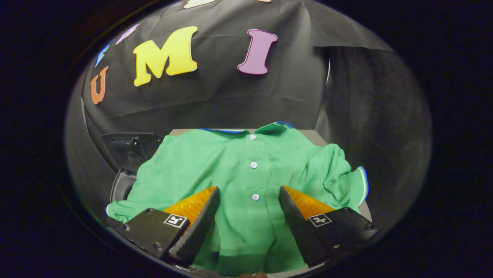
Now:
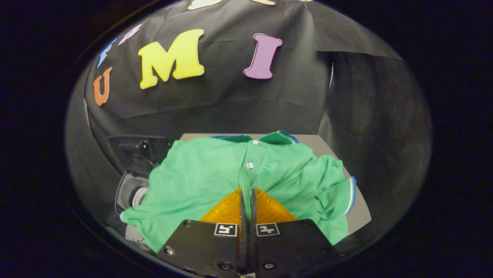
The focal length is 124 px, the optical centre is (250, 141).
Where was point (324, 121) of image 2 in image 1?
[322, 117]
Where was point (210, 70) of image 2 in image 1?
[203, 66]
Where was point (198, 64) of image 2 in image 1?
[192, 60]
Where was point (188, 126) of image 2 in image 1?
[182, 123]
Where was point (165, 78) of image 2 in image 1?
[158, 75]
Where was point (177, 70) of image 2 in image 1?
[170, 66]
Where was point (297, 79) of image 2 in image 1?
[293, 74]
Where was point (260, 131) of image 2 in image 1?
[256, 126]
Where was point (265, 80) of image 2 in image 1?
[260, 76]
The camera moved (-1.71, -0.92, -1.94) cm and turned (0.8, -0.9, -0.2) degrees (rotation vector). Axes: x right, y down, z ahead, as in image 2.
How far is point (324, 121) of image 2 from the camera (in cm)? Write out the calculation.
Same point in image 1: (322, 117)
Lens distortion: too large to triangulate
Depth by eye ≈ 54.2 cm
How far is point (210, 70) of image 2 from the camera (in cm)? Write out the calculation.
Same point in image 1: (203, 66)
Lens distortion: too large to triangulate
Depth by eye ≈ 45.0 cm
